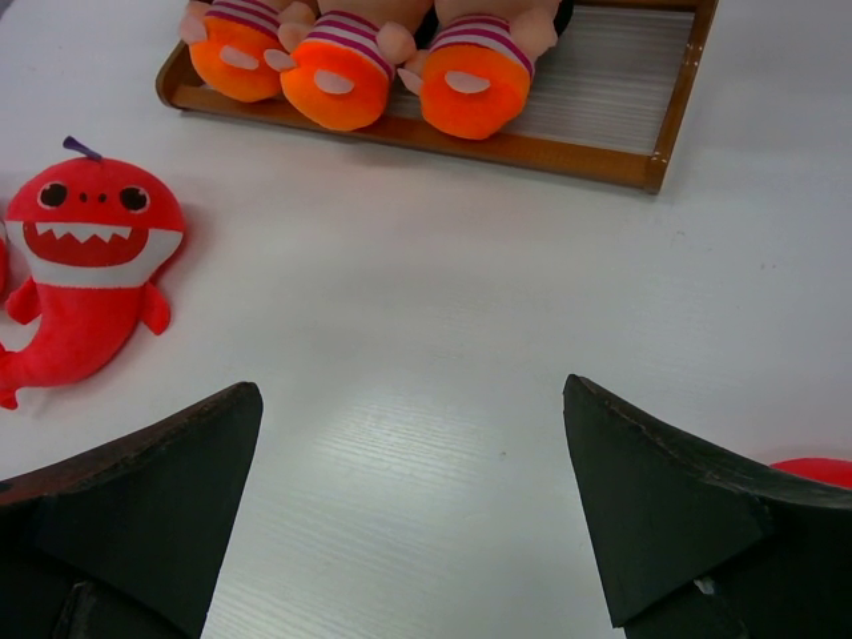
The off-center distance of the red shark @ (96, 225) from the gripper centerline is 254 mm to the left.
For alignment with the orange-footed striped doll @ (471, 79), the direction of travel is right.
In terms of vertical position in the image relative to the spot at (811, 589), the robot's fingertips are further up.
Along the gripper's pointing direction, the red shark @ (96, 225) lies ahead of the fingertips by 241 mm.
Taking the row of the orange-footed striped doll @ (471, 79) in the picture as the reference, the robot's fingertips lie below it.
